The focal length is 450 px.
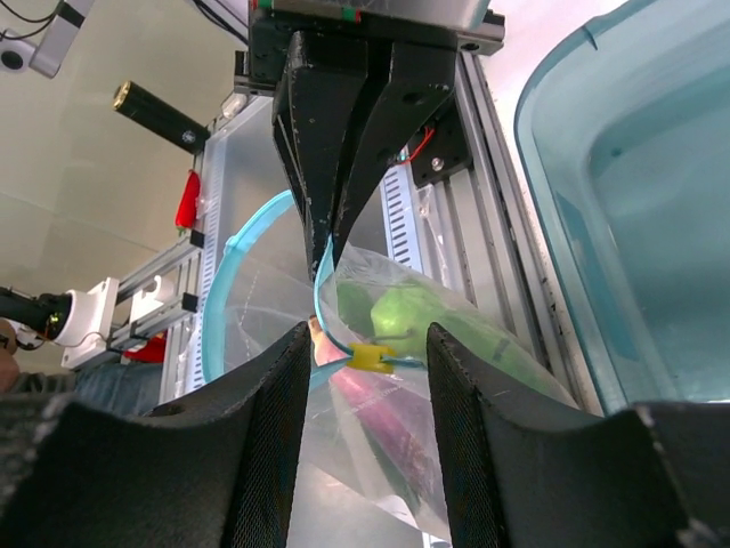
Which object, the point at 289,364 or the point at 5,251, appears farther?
the point at 5,251

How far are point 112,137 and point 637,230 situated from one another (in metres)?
1.498

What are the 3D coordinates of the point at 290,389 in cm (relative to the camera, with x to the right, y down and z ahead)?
(-2.0, 2.8, 11.0)

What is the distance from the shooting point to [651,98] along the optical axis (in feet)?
1.246

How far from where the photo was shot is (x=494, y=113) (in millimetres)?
491

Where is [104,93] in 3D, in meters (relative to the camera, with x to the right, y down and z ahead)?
(-0.783, -0.540, 1.298)

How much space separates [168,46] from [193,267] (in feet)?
2.792

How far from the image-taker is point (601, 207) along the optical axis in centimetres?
38.1

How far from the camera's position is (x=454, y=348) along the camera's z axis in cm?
11.9

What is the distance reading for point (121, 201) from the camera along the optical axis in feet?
4.920

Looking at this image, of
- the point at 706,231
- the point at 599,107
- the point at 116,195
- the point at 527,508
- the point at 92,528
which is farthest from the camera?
the point at 116,195

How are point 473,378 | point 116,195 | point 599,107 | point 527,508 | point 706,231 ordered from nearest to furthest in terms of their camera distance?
point 527,508 → point 473,378 → point 706,231 → point 599,107 → point 116,195

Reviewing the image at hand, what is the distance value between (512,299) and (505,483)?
349mm

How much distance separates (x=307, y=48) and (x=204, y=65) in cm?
140.0

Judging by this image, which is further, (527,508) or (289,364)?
(289,364)

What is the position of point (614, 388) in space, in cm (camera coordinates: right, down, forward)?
(14.1, 6.5, 25.5)

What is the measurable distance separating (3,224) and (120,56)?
631mm

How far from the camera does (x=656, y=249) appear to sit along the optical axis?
34.4 centimetres

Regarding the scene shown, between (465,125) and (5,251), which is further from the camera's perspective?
(5,251)

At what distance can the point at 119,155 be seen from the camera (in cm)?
142.0

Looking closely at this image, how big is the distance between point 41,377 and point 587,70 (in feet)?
3.852

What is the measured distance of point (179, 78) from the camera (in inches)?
52.35

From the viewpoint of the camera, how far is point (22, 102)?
1.219 meters
